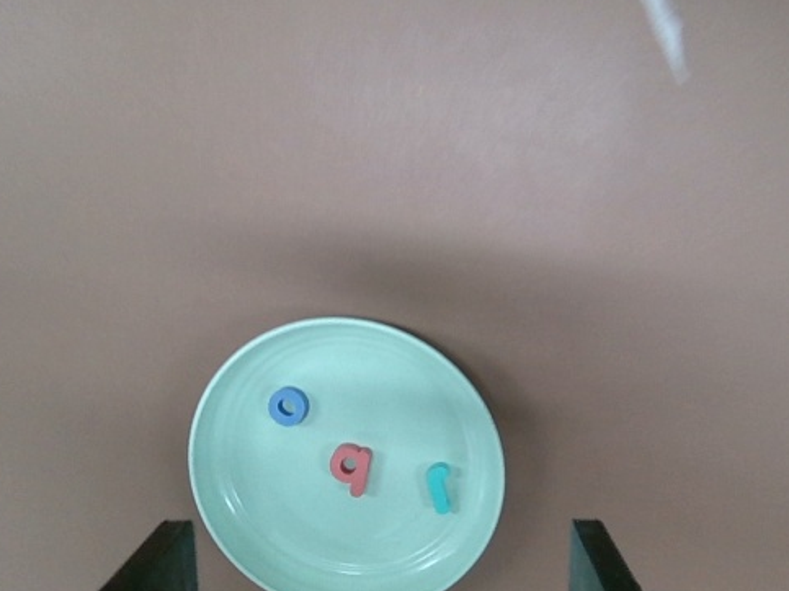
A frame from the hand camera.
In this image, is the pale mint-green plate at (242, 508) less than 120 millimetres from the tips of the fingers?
no

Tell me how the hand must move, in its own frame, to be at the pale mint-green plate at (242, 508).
111 millimetres left, 102 millimetres down, 246 millimetres forward

